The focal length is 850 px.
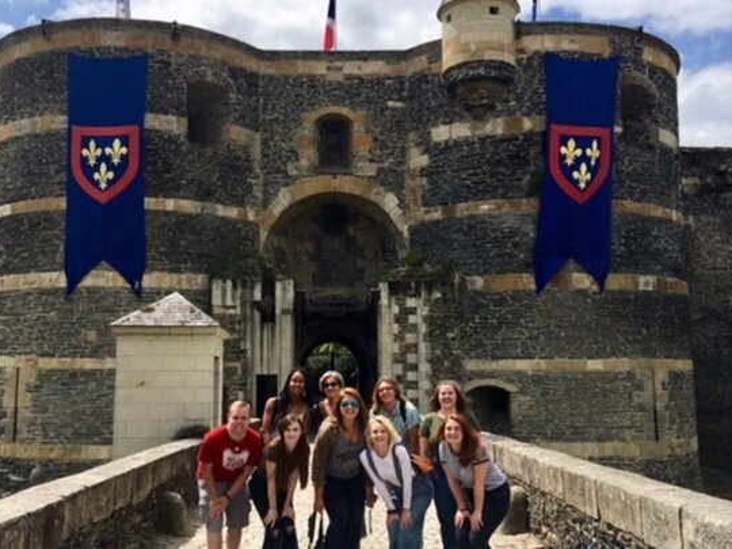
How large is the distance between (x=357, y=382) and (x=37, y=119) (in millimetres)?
14257

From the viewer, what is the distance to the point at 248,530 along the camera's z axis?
8.40m

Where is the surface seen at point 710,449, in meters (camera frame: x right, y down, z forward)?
(8.65, 4.39, 21.56)

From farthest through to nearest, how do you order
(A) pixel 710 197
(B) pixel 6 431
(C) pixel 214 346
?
(A) pixel 710 197 → (B) pixel 6 431 → (C) pixel 214 346

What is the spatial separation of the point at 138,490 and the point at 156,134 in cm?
1137

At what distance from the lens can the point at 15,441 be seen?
16.5 metres

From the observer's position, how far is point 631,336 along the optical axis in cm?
1730

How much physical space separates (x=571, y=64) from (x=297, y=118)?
5.95 metres

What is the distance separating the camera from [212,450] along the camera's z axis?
19.1 ft

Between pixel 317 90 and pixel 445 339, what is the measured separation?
251 inches

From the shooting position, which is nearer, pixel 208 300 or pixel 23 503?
pixel 23 503

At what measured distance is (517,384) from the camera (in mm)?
16852

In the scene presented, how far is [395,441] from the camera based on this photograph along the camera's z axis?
5.57 metres

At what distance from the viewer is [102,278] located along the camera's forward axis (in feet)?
55.0

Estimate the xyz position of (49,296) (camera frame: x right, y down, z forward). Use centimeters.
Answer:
(-625, 43, 1675)

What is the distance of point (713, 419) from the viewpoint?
21.6 meters

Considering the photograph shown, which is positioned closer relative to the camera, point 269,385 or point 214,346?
point 214,346

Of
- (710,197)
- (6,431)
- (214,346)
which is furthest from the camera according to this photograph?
(710,197)

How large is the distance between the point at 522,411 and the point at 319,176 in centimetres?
668

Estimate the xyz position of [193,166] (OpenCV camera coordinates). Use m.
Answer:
(-3.57, -2.24, 17.57)

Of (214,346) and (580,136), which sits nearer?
(214,346)

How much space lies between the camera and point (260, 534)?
8.23 metres

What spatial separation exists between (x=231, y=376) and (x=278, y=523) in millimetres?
11253
